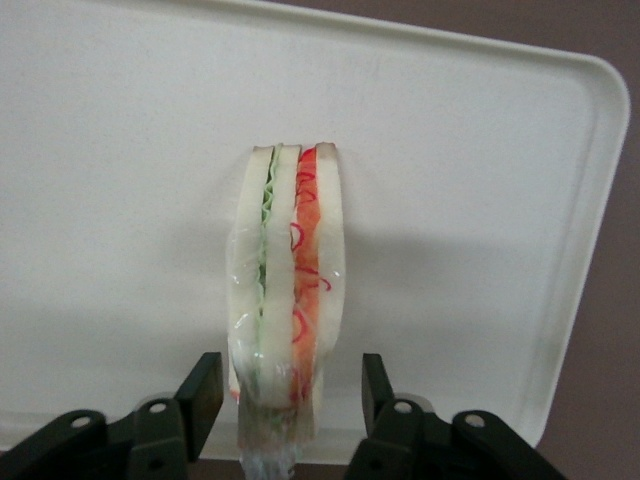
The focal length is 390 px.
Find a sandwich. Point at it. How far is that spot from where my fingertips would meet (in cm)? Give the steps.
Where the fingertips would meet: pixel (293, 369), depth ≈ 16.3 cm
Sandwich: pixel (289, 290), depth ≈ 15.0 cm
Forward = object depth - fingertip depth = 15.0 - 16.3 = -1.3 cm
Right of the fingertips ≈ -0.1 cm
Down from the fingertips ≈ -3.5 cm
Total distance = sqrt(forward^2 + right^2 + down^2) = sqrt((-1.3)^2 + (-0.1)^2 + (-3.5)^2) = 3.7 cm
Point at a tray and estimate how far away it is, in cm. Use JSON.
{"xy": [481, 150], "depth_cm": 21.9}
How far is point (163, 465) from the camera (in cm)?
8.4
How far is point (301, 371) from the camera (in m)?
0.147
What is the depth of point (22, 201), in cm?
20.6
